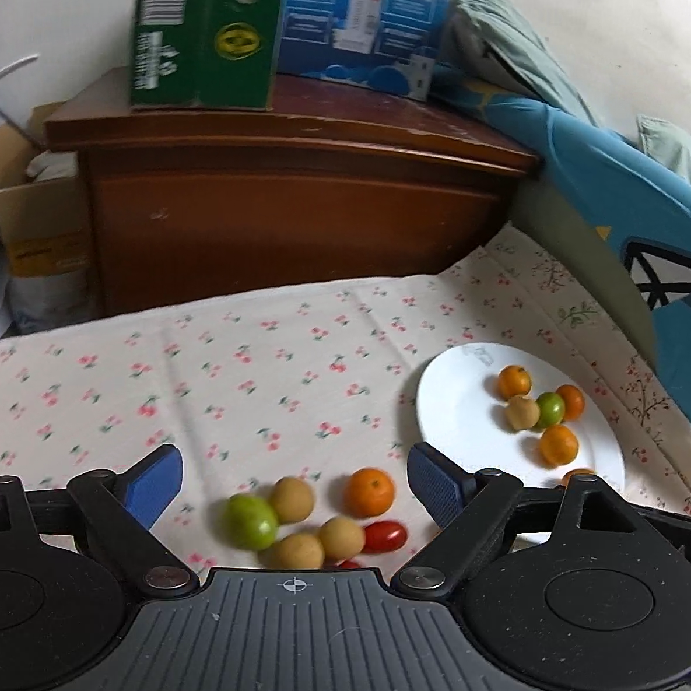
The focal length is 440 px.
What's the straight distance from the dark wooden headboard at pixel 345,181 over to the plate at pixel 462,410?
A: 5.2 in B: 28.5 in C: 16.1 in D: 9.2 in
D
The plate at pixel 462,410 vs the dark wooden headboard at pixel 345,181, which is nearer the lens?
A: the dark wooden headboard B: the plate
B
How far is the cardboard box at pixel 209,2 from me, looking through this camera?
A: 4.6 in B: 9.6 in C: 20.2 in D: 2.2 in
B
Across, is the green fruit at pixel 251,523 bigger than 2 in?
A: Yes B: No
B
